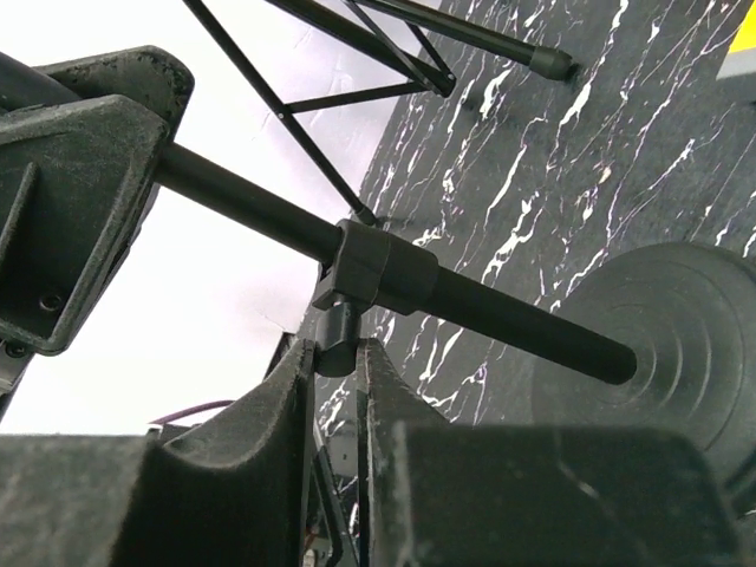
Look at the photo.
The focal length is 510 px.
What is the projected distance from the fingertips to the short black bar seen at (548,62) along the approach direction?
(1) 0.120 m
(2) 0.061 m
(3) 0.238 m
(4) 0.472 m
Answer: (3) 0.238 m
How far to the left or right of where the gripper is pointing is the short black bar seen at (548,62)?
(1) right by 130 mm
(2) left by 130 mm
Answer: (1) right by 130 mm
